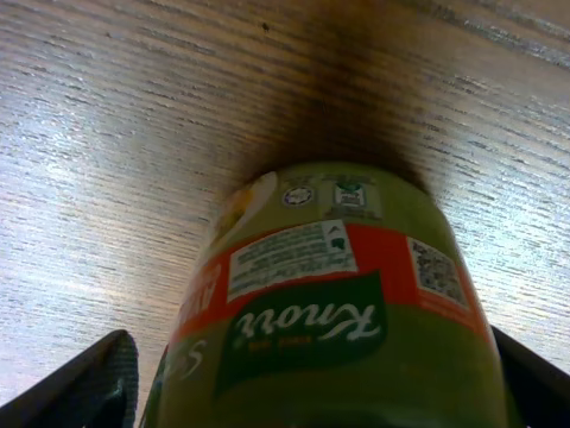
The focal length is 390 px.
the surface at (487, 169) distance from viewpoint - 8.5 cm
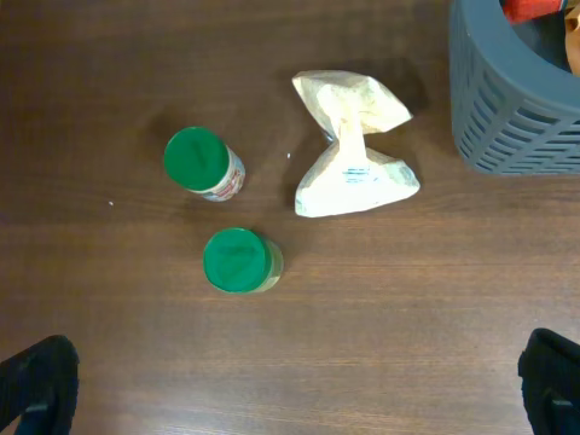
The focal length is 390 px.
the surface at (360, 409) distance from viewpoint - 42.4 cm
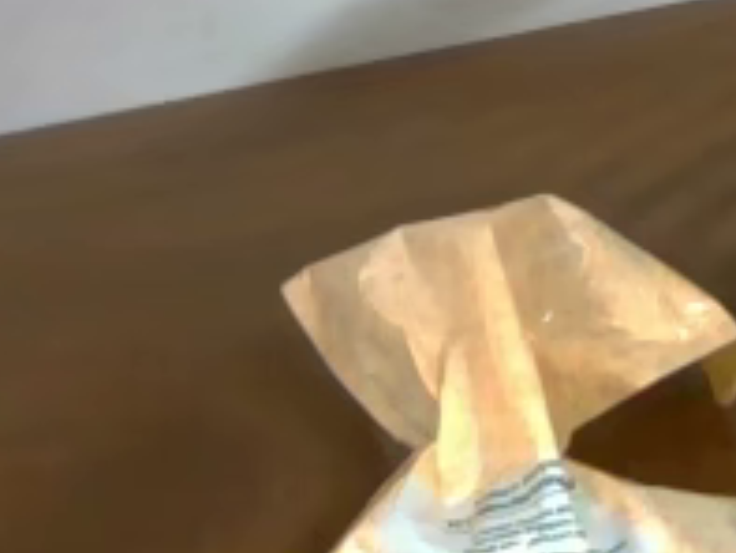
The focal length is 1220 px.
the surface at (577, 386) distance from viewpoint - 31.9 cm
